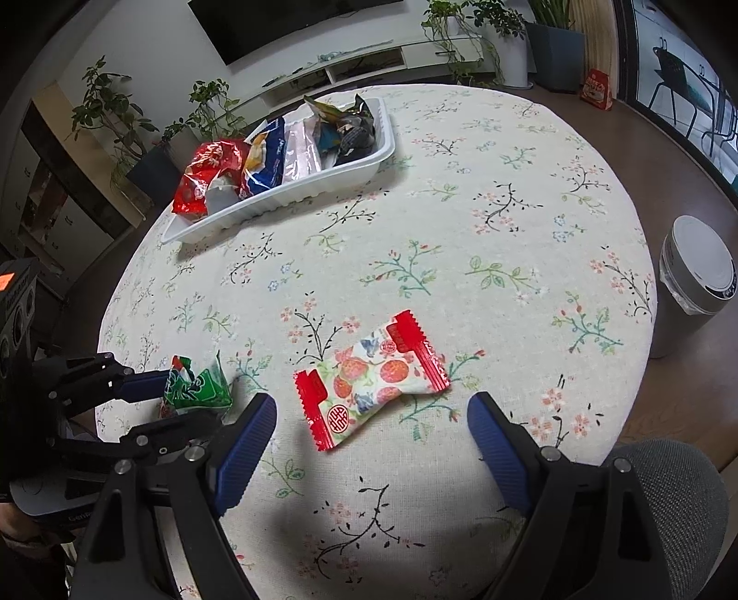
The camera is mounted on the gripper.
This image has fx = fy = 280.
Find the distance between pixel column 472, row 232 and pixel column 335, row 434.
[A] 69 cm [B] 31 cm [C] 151 cm [D] 14 cm
D

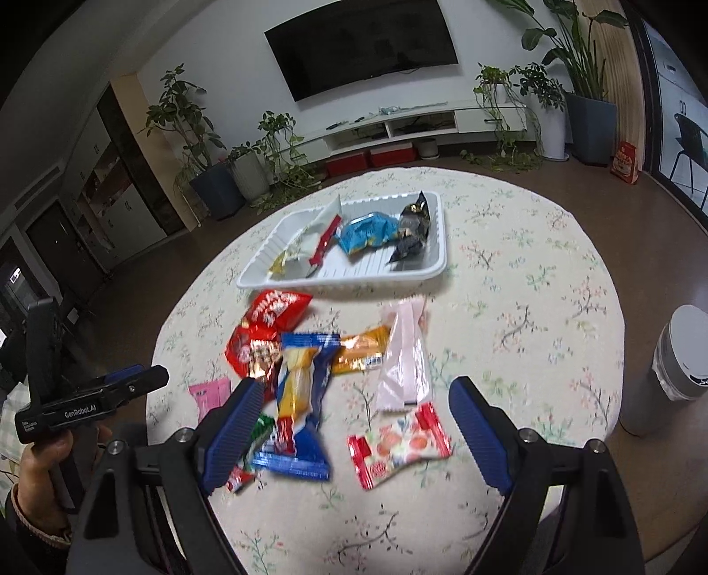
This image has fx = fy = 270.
Find the distance between pixel column 570, row 254 and pixel column 285, row 159.
[A] 370 cm [B] 210 cm
B

